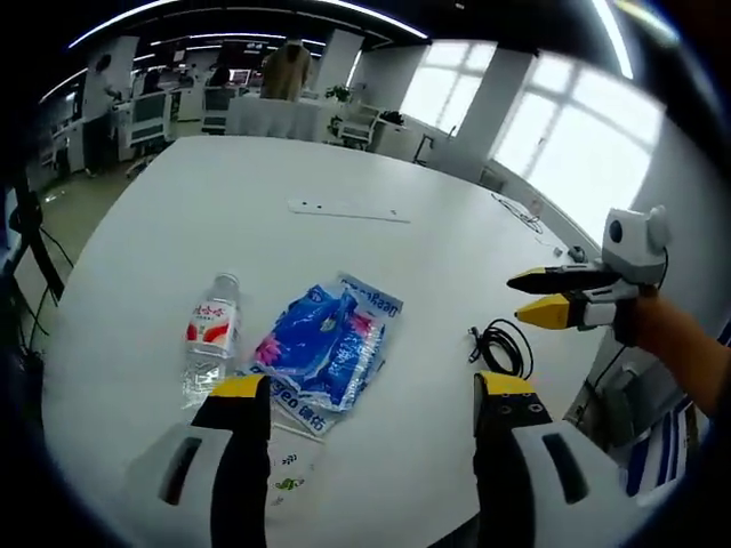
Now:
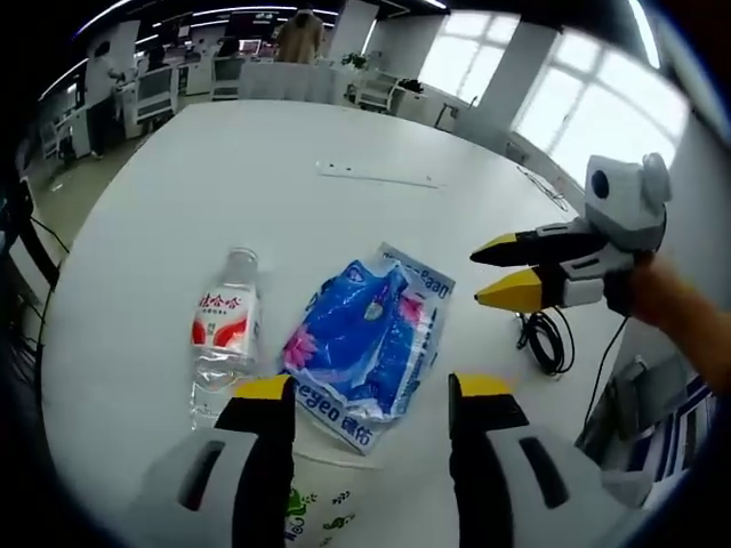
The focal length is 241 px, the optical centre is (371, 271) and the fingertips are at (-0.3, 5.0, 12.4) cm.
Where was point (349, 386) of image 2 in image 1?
[303, 378]
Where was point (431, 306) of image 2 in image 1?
[380, 323]
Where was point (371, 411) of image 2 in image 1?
[322, 401]
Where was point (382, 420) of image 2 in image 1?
[331, 410]
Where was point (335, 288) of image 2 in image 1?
[299, 307]
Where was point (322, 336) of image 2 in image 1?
[286, 342]
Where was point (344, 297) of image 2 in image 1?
[306, 313]
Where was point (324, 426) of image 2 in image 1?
[284, 411]
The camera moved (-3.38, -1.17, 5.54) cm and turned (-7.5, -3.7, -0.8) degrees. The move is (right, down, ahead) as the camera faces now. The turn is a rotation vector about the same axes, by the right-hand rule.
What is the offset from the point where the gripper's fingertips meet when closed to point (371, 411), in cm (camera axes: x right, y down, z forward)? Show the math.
Same point in image 1: (322, 401)
Lens distortion: significant, but it mostly cancels in the depth
Corrected for the turn = (322, 401) rotated by (7.5, 3.7, 0.8) degrees = (339, 361)
Disparity in y = 361 - 411 = -50 px
Pixels from centre = 361 - 271 = 90 px
Depth = (focal length * move down - pixels from centre * move ahead) / disparity = (241 * (-1.17) - 90 * 5.54) / (-50) = (-281.97 - 498.6) / (-50) = -780.57 / (-50) = 15.6 cm
Right of the camera ≈ 0.0 cm
Down from the camera ≈ 10.3 cm
From the fingertips = (right, down, depth) - fingertips = (0.0, 10.3, 15.6) - (-0.3, 5.0, 12.4) = (0.3, 5.3, 3.2) cm
Is that point where the fingertips would close? no
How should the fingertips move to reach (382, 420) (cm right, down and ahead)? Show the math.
Same point in image 1: (331, 410)
Lens distortion: significant, but it mostly cancels in the depth
Corrected for the turn = (331, 410) rotated by (7.5, 3.7, 0.8) degrees = (347, 369)
Disparity in y = 369 - 420 = -51 px
Pixels from centre = 369 - 271 = 98 px
Depth = (focal length * move down - pixels from centre * move ahead) / disparity = (241 * (-1.17) - 98 * 5.54) / (-51) = (-281.97 - 542.92) / (-51) = -824.89 / (-51) = 16.2 cm
Right of the camera ≈ 0.8 cm
Down from the camera ≈ 11.6 cm
From the fingertips = (right, down, depth) - fingertips = (0.8, 11.6, 16.2) - (-0.3, 5.0, 12.4) = (1.1, 6.6, 3.8) cm
Is that point where the fingertips would close? no
